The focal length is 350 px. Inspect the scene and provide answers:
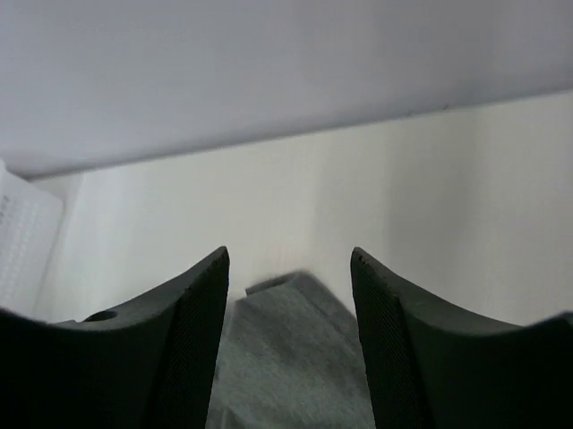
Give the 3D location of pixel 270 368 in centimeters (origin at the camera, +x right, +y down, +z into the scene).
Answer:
(-1.6, 12.6, 29.0)

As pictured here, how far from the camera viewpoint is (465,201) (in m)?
0.244

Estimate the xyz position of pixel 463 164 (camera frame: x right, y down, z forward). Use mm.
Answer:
(124, -38, 250)

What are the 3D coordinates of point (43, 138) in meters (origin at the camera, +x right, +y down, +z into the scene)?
(-0.309, -0.099, 0.433)

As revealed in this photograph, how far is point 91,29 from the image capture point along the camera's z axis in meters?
0.220

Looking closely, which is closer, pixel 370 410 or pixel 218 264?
pixel 218 264

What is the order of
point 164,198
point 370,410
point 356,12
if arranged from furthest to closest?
point 164,198
point 370,410
point 356,12

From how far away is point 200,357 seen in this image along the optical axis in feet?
0.344

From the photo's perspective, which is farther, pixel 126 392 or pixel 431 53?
pixel 431 53

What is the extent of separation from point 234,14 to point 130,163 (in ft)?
1.141

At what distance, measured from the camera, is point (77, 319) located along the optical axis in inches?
18.83

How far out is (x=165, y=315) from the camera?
7.9 cm

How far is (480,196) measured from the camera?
0.239 metres

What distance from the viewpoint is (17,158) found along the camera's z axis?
53.8 centimetres

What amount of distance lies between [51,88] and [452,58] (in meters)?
0.323

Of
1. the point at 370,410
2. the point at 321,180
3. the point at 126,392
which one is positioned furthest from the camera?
the point at 321,180

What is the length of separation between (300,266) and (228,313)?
3.37 inches

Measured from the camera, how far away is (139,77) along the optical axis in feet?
0.890

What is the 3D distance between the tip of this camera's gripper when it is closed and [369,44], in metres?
0.143

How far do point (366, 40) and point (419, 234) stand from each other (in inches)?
5.40

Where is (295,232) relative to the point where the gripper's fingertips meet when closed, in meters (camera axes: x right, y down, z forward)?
(0.006, -0.002, 0.166)

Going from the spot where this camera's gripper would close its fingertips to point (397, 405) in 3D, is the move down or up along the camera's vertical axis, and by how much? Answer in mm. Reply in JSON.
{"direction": "down", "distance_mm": 30}

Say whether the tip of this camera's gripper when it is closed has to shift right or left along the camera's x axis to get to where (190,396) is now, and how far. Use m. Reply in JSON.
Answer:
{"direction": "left", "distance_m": 0.026}

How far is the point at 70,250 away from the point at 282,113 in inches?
16.36

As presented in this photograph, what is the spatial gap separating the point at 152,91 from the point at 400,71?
0.198m

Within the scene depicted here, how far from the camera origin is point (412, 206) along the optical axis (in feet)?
0.864

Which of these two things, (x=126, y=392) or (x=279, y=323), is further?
(x=279, y=323)
